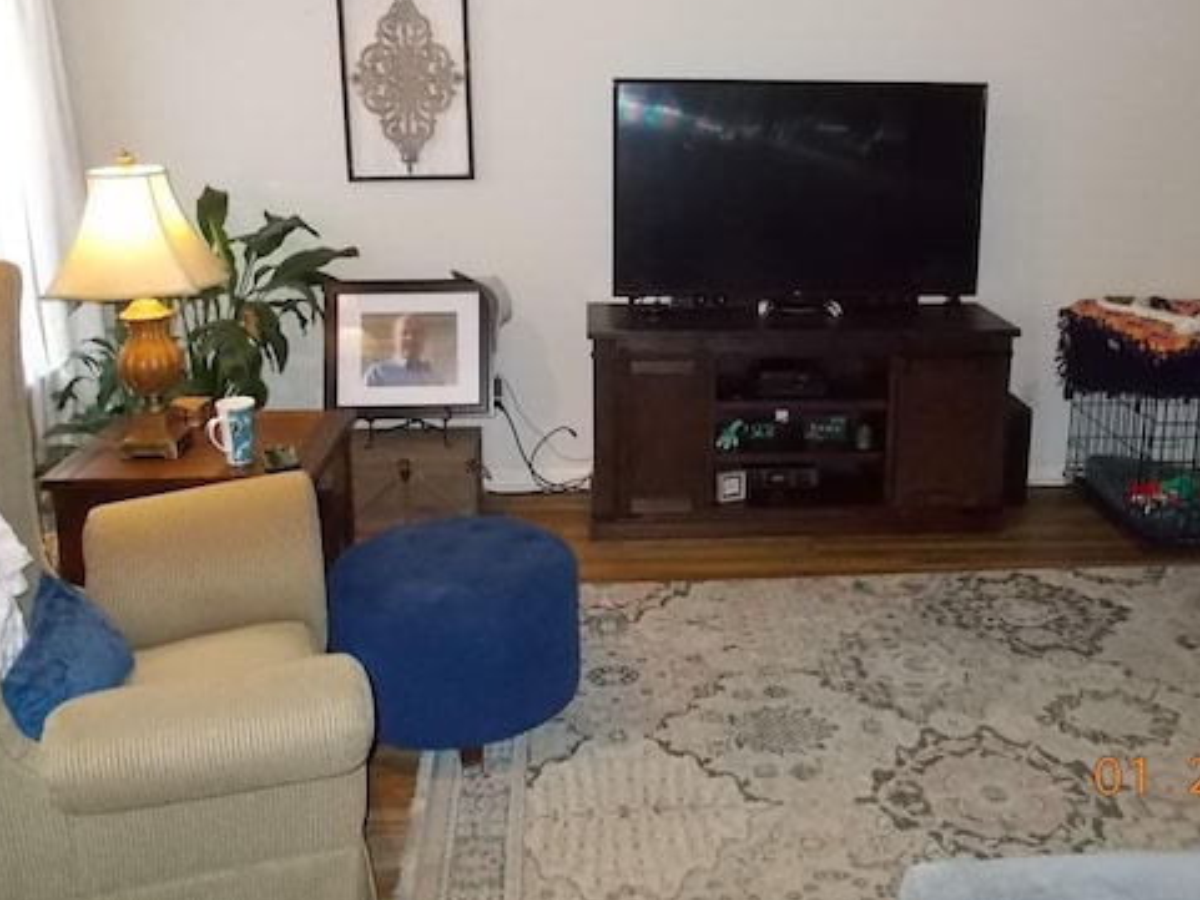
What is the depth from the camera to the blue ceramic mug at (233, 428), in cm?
264.3
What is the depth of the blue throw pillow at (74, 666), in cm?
185.3
